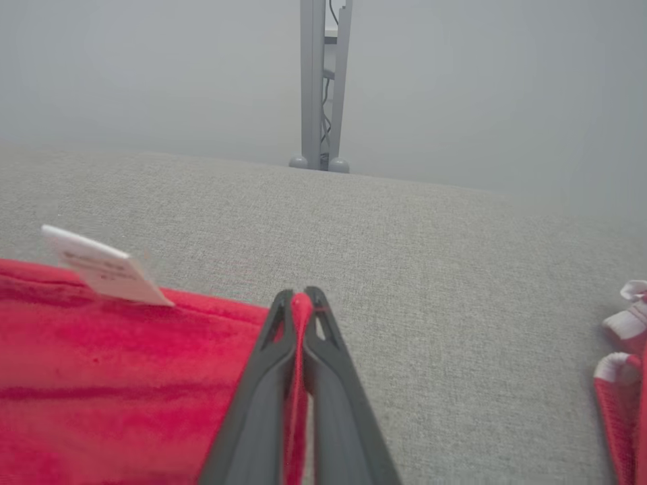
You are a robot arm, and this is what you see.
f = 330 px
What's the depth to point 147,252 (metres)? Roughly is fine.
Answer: 0.22
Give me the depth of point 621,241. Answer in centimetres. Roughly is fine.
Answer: 29
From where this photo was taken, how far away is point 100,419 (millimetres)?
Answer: 126
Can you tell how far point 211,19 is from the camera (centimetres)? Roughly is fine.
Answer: 52
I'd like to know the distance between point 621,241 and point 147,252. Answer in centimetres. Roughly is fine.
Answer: 37
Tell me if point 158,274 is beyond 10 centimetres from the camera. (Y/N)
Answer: Y
